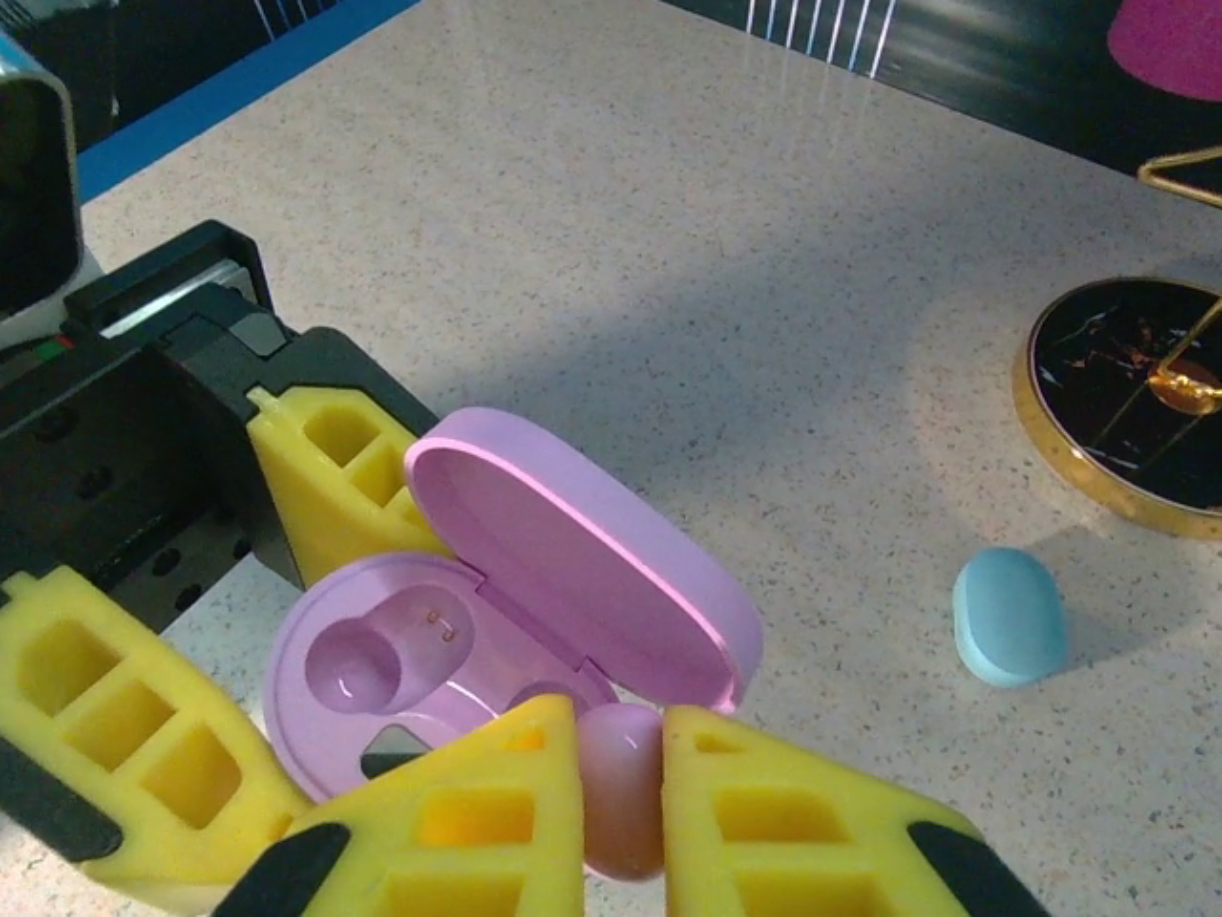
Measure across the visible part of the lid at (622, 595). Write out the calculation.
Real size ≈ 5.5 cm
Opposite edges: (422, 439), (743, 689)
Size in pixels = sqrt((743 - 422)^2 + (689 - 439)^2) = 407 px
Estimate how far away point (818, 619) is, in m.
0.343
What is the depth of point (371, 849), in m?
0.060
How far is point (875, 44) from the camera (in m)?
0.544
